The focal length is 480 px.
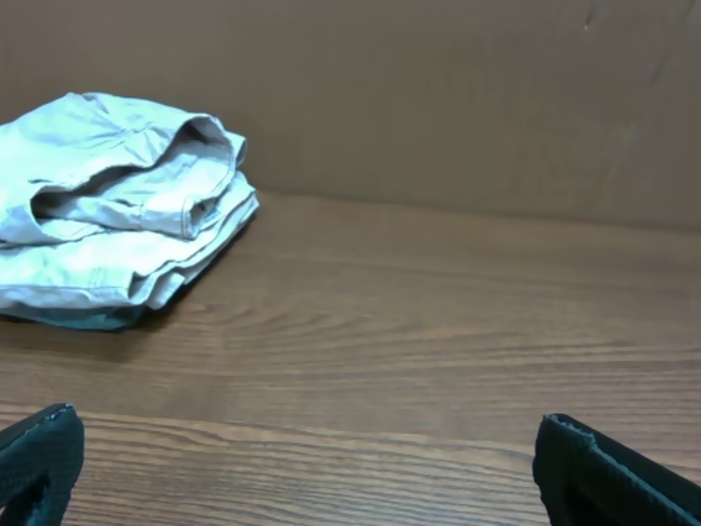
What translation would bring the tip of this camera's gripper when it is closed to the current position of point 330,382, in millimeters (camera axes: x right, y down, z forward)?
(-6, 52, 247)

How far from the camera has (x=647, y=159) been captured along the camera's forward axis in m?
0.615

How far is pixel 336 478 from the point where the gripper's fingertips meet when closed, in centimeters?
20.3

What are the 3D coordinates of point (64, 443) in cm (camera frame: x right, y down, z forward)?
(-5.4, 3.4, 8.5)

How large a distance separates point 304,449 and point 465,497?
0.097 meters

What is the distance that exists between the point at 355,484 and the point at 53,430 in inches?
8.81

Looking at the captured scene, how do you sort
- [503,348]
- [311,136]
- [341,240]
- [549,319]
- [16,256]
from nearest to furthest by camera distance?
[16,256] → [503,348] → [549,319] → [341,240] → [311,136]

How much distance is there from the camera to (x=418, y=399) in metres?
0.339

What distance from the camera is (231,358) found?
347mm

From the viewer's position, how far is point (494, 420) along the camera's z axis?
333 millimetres

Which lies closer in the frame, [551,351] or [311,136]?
[551,351]

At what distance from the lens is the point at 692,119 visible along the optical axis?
1.924 feet

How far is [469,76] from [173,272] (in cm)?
39.3

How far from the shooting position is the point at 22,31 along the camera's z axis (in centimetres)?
49.6

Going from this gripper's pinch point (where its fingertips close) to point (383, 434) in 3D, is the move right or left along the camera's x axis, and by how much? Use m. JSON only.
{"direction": "right", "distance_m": 0.029}

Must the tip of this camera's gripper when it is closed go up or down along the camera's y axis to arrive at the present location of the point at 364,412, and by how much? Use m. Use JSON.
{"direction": "down", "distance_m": 0.067}

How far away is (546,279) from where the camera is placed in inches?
20.20

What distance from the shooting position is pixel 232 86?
54.0 centimetres

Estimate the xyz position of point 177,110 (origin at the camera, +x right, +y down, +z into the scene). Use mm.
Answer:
(-175, -154, 465)

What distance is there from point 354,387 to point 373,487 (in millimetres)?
77

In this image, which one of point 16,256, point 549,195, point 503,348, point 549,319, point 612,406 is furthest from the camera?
point 549,195

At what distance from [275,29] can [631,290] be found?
0.468 metres

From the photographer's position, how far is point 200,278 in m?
0.428

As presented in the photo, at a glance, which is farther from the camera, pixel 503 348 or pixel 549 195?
pixel 549 195

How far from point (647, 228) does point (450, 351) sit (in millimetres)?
446

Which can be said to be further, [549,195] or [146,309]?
[549,195]

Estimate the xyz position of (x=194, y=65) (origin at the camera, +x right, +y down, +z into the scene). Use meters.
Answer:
(-0.177, -0.224, 0.524)
